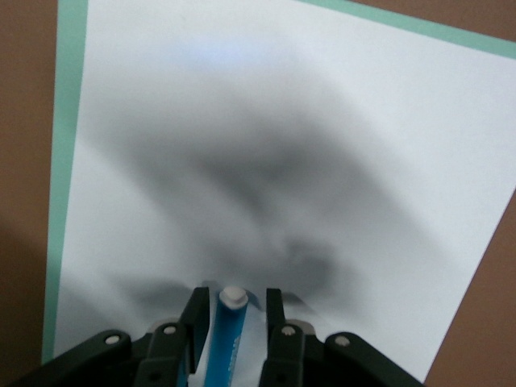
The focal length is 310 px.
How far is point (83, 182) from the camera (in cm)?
15.5
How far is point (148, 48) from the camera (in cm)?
13.9
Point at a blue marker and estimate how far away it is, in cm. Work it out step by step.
Location: (231, 305)
Edges: (212, 335), (238, 340)
Size in the image = sqrt((238 - 212)^2 + (340 - 335)^2) = 26 px
True size ≈ 1.4 cm
Distance from the camera = focal length * true size / size in the image = 310 * 1.4 / 26 = 16.7 cm
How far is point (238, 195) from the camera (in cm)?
15.4
